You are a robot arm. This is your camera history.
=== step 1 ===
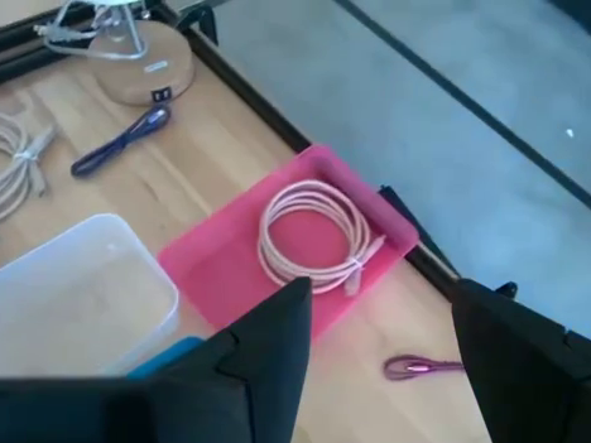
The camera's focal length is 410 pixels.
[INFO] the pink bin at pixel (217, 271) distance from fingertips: 17 in
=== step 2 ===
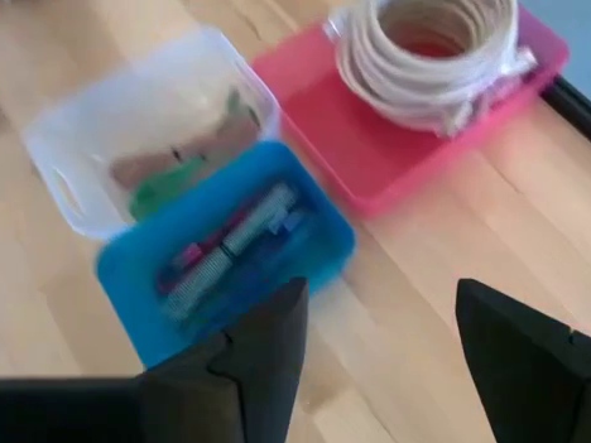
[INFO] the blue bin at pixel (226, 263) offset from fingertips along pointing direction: 9 in
